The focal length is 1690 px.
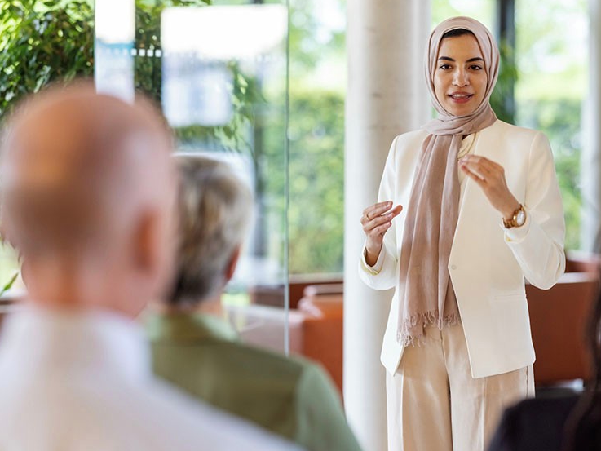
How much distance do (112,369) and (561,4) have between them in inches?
555

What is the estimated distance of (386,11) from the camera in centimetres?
637

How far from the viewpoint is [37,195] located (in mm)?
1443

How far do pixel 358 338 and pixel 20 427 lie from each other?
5.27 meters

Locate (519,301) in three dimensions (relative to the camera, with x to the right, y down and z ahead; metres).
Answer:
(0.59, 0.20, 4.54)

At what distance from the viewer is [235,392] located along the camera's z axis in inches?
90.3

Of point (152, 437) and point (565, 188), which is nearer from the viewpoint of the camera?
point (152, 437)

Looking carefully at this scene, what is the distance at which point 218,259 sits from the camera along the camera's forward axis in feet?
7.98

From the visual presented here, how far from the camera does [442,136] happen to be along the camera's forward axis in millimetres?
4817

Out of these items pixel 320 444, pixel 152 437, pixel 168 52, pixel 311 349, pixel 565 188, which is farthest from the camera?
pixel 565 188

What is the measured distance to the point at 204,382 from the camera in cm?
228

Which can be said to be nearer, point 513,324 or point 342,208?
point 513,324

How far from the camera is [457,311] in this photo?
4.54 metres

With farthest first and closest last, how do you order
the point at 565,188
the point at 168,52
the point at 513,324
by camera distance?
the point at 565,188, the point at 168,52, the point at 513,324

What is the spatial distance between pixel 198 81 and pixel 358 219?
1.08 m

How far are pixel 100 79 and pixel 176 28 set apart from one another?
341 mm

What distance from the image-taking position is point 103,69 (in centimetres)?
553

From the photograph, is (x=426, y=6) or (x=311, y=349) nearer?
(x=426, y=6)

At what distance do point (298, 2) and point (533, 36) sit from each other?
2.15m

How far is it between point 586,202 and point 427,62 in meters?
9.18

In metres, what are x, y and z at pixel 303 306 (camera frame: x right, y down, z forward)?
(0.02, 0.41, 8.52)

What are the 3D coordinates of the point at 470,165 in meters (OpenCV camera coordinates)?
(0.41, -0.15, 4.14)

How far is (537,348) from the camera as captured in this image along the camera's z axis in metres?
9.94
